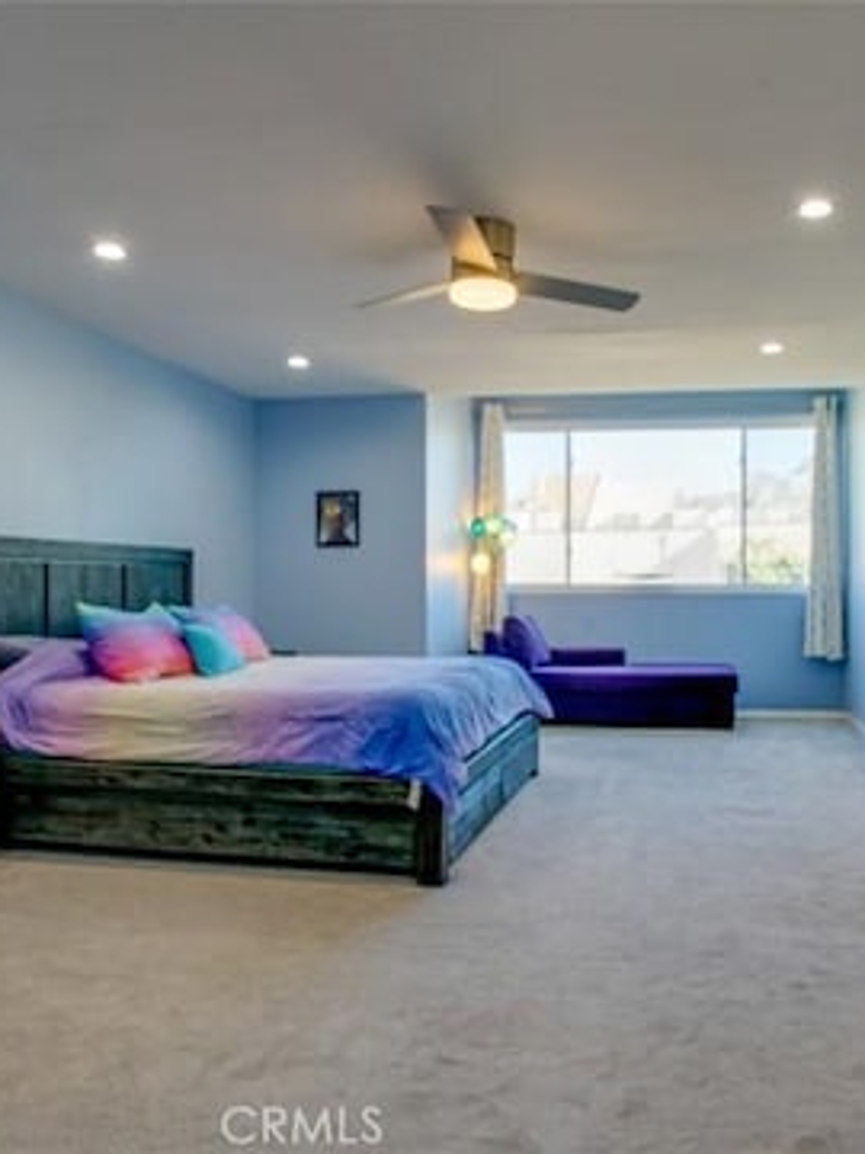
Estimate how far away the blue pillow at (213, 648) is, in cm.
487.9
